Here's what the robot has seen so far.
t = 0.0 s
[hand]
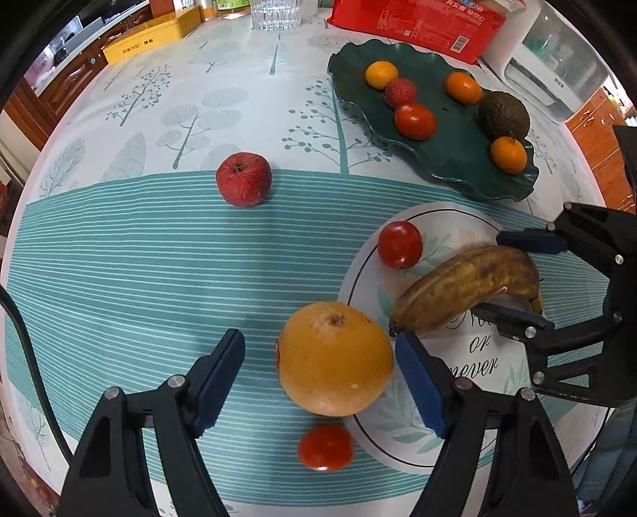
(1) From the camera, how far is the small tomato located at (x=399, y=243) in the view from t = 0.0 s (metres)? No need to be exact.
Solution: 0.13 metres
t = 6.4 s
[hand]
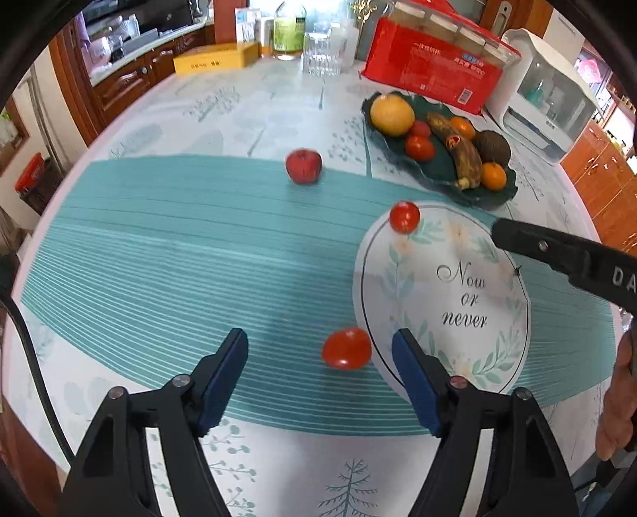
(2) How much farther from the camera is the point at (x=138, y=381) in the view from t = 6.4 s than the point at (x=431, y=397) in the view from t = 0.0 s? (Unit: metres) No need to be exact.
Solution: 0.06 metres
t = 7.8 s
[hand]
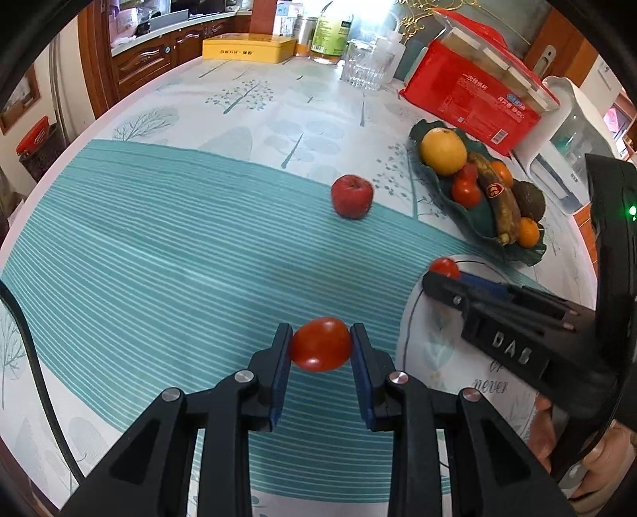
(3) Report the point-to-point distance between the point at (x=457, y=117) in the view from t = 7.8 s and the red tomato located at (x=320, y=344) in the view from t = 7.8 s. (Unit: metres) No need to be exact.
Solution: 0.49 metres
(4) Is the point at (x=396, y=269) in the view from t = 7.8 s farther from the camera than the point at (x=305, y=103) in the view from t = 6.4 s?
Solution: nope
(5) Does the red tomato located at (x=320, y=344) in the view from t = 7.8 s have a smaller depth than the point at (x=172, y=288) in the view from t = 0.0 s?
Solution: yep
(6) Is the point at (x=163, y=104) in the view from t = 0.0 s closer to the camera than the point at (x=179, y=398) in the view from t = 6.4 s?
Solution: nope
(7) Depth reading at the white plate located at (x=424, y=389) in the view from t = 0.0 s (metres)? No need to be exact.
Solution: 0.07 metres
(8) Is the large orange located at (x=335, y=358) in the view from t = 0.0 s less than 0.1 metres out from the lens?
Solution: yep
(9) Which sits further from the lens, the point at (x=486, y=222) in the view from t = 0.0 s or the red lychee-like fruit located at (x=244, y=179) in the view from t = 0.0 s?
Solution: the point at (x=486, y=222) in the view from t = 0.0 s
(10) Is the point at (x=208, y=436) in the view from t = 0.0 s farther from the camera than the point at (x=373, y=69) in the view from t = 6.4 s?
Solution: nope
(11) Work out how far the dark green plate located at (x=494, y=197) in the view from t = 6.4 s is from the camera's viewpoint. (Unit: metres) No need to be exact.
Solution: 0.23 metres
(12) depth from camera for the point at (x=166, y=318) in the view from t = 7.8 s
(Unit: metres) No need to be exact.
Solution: 0.13 metres
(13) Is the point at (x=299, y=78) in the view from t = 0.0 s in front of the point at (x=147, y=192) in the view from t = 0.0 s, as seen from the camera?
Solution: nope
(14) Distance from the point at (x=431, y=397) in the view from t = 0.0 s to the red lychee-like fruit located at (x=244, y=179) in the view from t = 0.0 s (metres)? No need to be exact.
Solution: 0.13 metres
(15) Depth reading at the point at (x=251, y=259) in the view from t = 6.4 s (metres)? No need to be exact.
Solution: 0.18 metres
